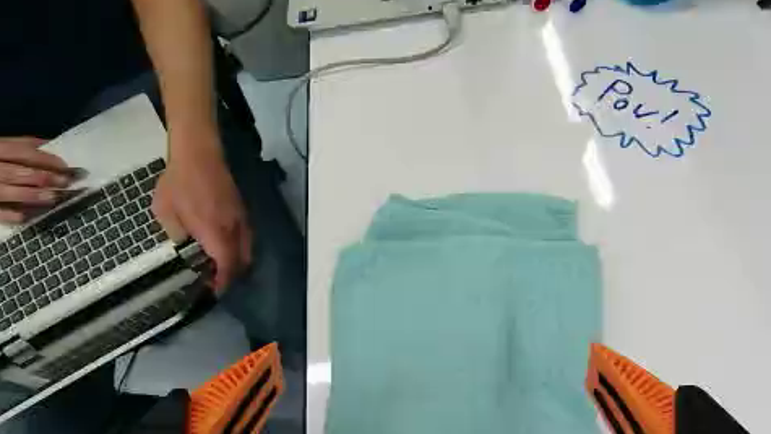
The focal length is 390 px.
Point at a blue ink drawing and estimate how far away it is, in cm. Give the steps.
Location: (641, 111)
Edge pixels: (575, 83), (701, 135)
Size in pixels = sqrt((701 - 575)^2 + (135 - 83)^2) = 136 px
True size: about 10.8 cm
Distance from the camera = focal length * true size / size in pixels = 390 * 10.8 / 136 = 31.0 cm
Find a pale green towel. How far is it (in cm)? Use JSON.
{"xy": [461, 399], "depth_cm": 22.0}
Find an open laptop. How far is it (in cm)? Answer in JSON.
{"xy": [78, 244], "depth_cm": 45.0}
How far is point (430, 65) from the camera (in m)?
0.358
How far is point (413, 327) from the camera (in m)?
0.242
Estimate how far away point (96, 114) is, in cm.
50.7
